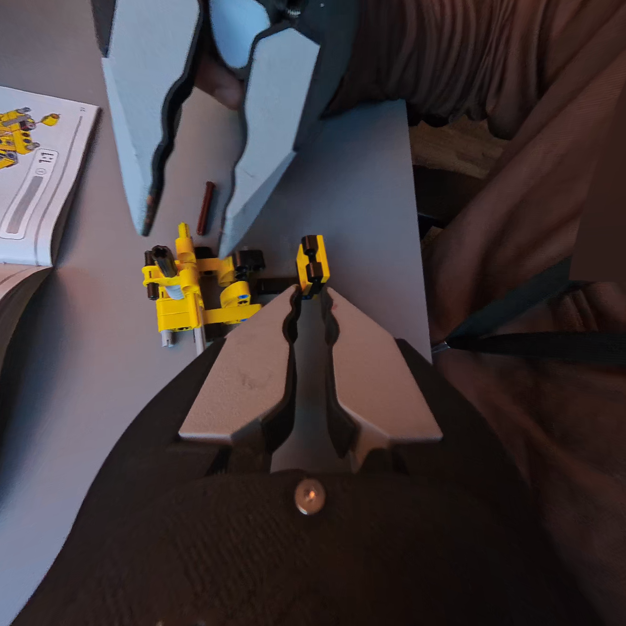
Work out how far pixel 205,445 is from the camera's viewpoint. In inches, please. 2.5 in
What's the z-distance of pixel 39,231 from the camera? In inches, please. 5.3 in
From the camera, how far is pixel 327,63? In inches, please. 4.5 in
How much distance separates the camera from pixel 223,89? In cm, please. 14.1 cm
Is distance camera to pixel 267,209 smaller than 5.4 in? Nope
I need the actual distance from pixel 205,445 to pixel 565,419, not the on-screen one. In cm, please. 19.6 cm
